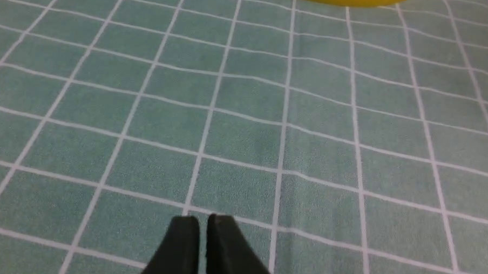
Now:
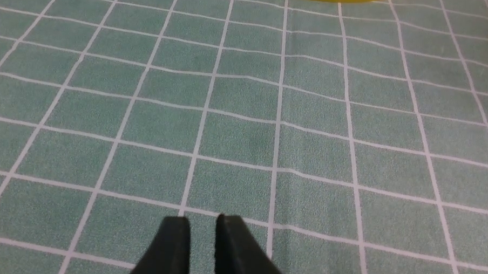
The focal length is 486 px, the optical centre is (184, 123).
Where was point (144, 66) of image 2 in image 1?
[150, 63]
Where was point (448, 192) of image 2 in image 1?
[453, 201]
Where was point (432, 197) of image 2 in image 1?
[437, 205]
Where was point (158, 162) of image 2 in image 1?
[164, 160]
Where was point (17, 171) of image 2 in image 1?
[21, 163]
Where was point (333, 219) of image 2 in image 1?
[337, 224]
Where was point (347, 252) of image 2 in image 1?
[350, 258]
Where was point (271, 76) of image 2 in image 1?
[277, 77]
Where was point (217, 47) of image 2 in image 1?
[224, 46]
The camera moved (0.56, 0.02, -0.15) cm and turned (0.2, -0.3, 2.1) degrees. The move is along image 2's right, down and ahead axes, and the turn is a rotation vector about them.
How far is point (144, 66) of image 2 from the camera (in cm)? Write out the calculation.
In image 1: (150, 63)
Lens distortion: small
Without the rotation = (150, 63) rotated by (-0.2, 0.3, -2.1) degrees = (150, 66)
Disparity in x = 150 - 144 = 6 px, too small to triangulate
Depth by eye ≈ 35.4 cm
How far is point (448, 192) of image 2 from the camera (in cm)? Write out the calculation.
In image 1: (453, 201)
Lens distortion: small
Without the rotation = (453, 201) rotated by (-0.2, 0.3, -2.1) degrees = (459, 193)
Disparity in x = 459 - 448 = 11 px
Pixels from centre = 459 - 184 = 275 px
Depth = (focal length * move right - pixels from centre * move ahead) / disparity = (486 * 0.56 - 275 * (-0.15)) / 11 = (272.16 - (-41.25)) / 11 = 313.41 / 11 = 28.5 cm
